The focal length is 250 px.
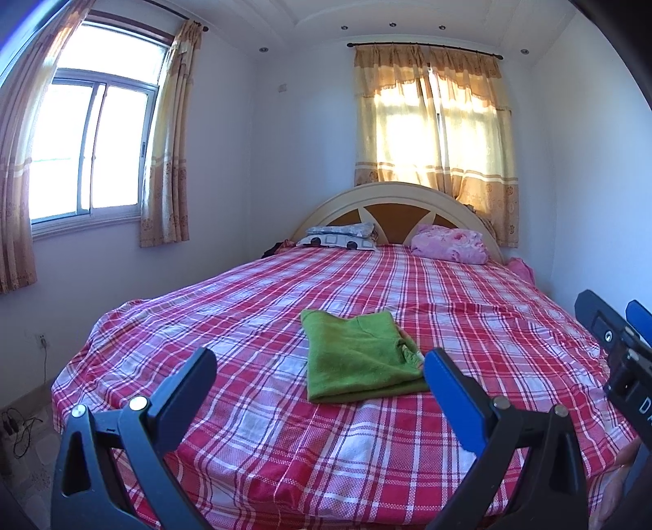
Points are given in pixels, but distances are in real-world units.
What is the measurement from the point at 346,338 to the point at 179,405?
0.418m

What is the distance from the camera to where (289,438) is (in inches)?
10.27

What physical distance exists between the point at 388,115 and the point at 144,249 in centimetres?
215.4

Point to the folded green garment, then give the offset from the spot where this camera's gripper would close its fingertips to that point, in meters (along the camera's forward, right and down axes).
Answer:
(359, 357), offset (0.244, 0.063, 0.092)

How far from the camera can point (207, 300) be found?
28.93 inches

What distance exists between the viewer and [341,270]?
117.6 centimetres

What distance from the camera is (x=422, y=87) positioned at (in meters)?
1.619

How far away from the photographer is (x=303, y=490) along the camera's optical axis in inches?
7.45

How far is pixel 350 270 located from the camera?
1178mm

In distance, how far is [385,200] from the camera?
6.535 feet

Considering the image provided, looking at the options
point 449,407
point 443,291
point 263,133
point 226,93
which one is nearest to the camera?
point 449,407

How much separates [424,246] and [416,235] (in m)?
0.219

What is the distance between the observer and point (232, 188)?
2039 millimetres

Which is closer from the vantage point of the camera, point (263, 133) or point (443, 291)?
point (443, 291)

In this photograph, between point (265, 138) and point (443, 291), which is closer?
point (443, 291)

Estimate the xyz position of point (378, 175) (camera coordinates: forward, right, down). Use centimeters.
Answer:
(196.8, 50.6, -85.6)

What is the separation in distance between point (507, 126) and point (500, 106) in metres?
0.218

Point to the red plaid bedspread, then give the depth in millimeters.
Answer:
[469, 310], 667 millimeters

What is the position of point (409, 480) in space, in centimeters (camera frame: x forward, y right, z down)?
(19.1, 9.8, 22.1)
